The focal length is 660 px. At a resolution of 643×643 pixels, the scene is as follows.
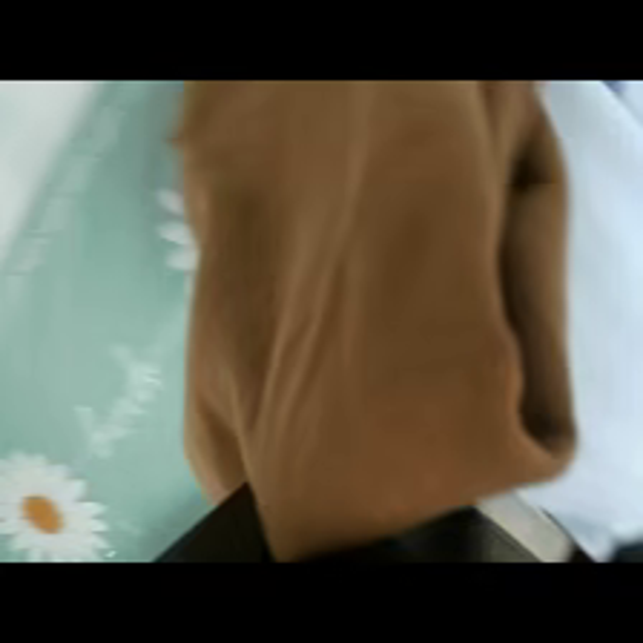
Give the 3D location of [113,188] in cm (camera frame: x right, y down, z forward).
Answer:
(-11.3, -11.5, 44.8)

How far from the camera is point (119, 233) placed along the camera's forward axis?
1.504 ft

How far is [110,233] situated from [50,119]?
8.4 centimetres

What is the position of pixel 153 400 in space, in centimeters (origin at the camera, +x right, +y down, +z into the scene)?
(-9.5, 3.3, 49.9)

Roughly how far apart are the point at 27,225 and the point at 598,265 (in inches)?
14.95

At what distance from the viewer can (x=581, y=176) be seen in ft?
1.126

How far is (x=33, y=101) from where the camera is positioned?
445 mm

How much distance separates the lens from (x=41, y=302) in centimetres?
50.0

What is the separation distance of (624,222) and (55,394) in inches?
16.37

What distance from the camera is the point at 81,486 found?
0.555 metres

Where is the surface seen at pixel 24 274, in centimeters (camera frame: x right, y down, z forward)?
(-19.2, -6.3, 49.5)

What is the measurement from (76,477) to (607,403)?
0.407 meters

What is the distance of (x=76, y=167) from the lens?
0.452 metres

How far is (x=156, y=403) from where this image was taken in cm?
49.9

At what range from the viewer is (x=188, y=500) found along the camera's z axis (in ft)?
1.733

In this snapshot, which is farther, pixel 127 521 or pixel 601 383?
pixel 127 521

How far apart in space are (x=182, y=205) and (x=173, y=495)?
23.3 centimetres

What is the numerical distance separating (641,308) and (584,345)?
0.035 meters

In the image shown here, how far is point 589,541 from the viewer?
0.432 meters

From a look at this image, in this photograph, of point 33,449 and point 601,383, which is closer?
point 601,383
